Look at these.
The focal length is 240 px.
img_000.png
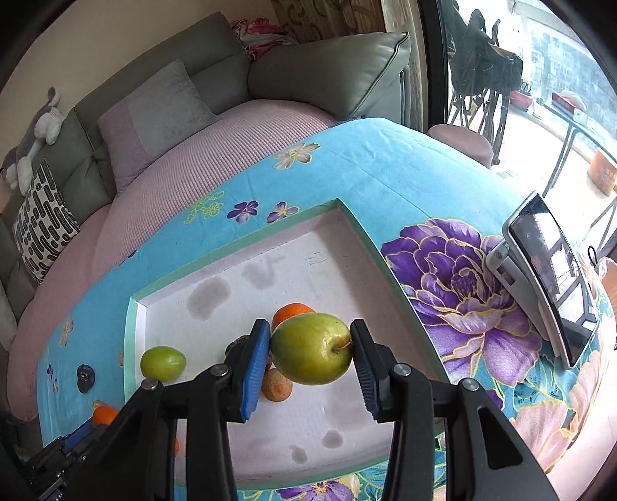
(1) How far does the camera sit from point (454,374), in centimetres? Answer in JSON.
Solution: {"value_cm": 15.0}
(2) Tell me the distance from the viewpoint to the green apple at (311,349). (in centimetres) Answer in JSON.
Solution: {"value_cm": 10.4}
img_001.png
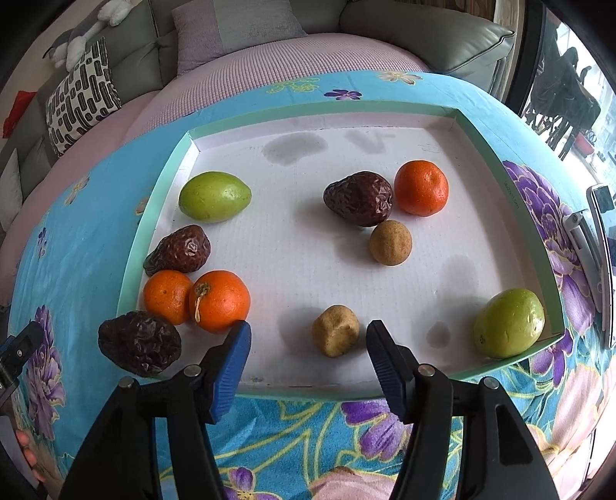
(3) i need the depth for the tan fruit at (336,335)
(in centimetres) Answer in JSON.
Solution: {"value_cm": 11.0}
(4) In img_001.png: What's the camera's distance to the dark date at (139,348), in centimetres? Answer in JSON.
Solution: {"value_cm": 9.1}
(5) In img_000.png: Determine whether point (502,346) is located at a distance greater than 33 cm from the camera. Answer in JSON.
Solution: {"value": false}
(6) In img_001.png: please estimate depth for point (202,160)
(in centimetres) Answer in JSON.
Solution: {"value_cm": 21.7}
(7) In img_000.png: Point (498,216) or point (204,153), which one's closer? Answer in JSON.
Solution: {"value": "point (498,216)"}
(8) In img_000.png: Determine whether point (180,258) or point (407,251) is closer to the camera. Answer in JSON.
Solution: {"value": "point (407,251)"}
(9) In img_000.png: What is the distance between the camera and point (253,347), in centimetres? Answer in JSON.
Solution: {"value_cm": 9.6}
